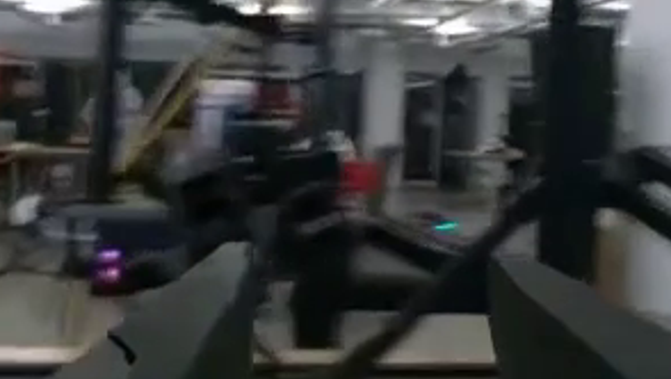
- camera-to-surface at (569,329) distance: 83mm
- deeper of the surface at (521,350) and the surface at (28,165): the surface at (28,165)
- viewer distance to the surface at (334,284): 1092mm
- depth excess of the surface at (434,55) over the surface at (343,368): 4228mm
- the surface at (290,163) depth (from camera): 576mm
